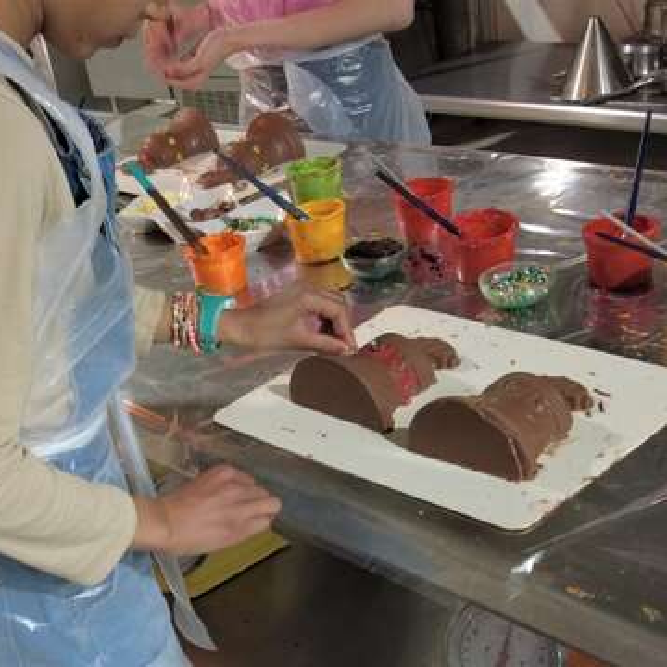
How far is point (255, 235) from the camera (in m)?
1.73
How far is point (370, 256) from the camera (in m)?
1.53
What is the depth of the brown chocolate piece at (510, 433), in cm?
105.3
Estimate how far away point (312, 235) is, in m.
1.61
